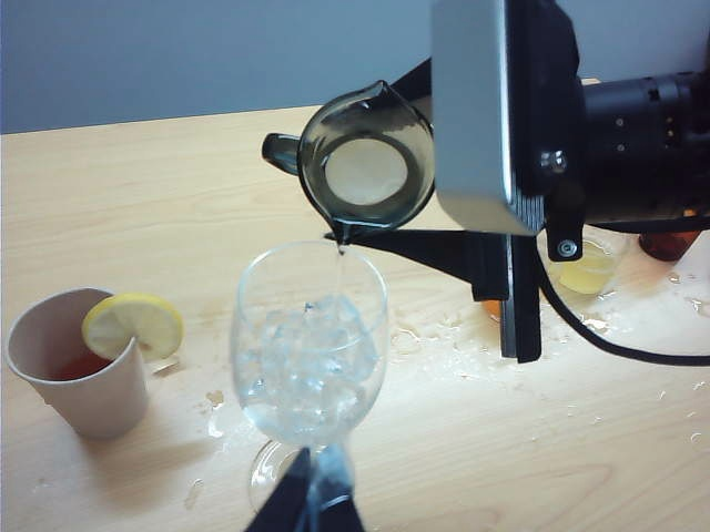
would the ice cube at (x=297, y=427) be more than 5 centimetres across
No
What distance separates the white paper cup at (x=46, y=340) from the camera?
Its depth is about 33.9 centimetres.
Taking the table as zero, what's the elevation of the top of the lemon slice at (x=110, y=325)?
Its top is 11.4 centimetres up.
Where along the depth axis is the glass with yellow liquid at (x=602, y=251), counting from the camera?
The depth is 51.9 centimetres.
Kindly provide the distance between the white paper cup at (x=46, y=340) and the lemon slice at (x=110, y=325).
It comes to 6.1 centimetres.
